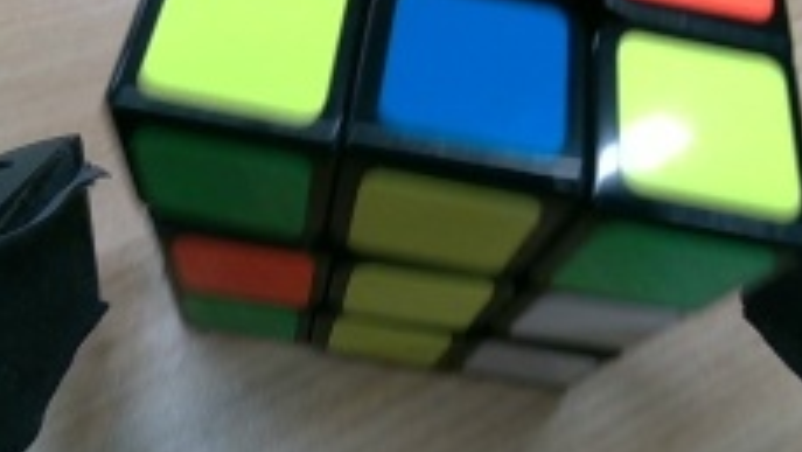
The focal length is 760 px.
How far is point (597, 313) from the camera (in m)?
0.076
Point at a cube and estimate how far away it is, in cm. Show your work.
Position in the image: (460, 57)
Edges: (120, 64), (793, 64)
Size in pixels = 793 − 120 = 673 px
Actual size ≈ 5.3 cm
Depth = focal length × actual size / size in pixels = 760 × 5.3 / 673 = 6.0 cm
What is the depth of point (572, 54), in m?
0.059
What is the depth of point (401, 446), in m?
0.101
